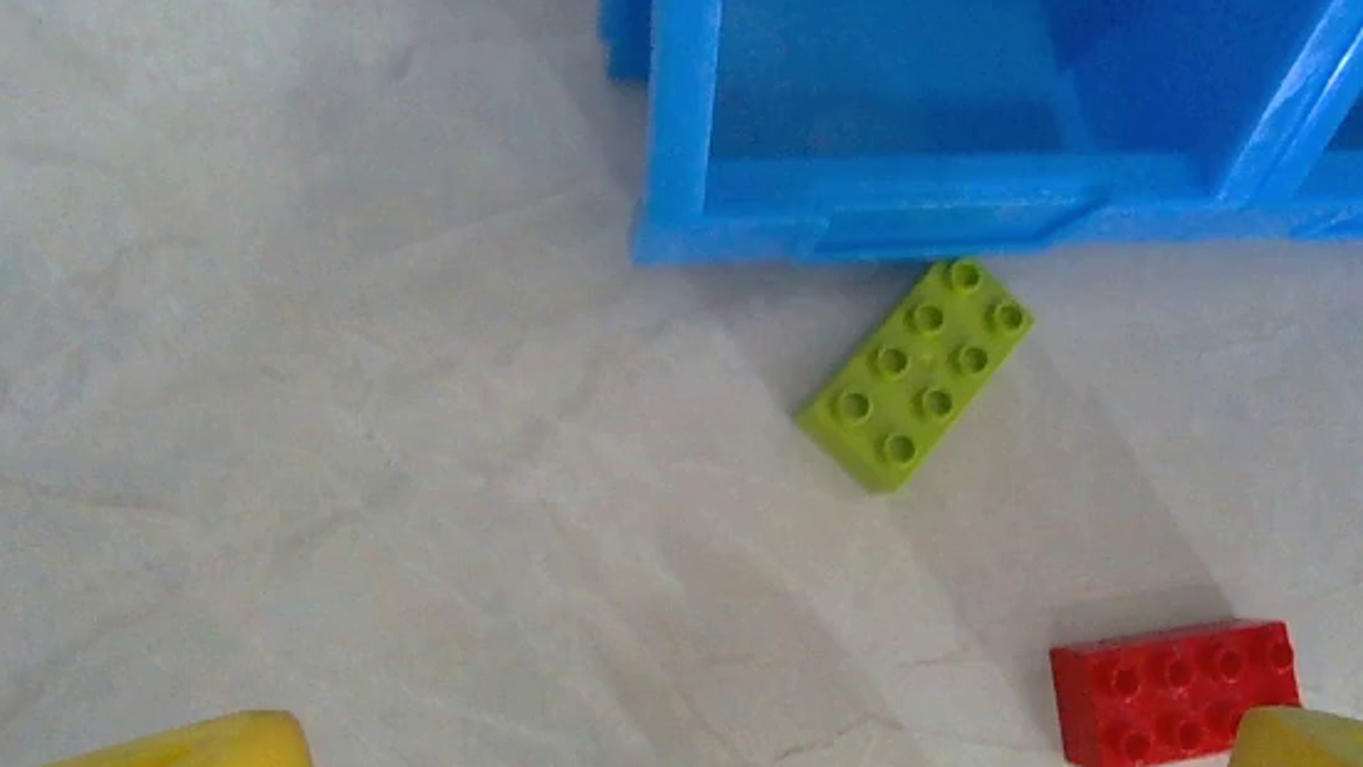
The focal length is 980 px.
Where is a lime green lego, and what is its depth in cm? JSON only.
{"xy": [918, 369], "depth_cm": 25.5}
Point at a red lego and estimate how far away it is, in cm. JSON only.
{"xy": [1146, 701], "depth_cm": 25.4}
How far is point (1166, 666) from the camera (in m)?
0.254
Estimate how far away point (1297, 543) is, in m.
0.295
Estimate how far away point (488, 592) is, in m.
0.239
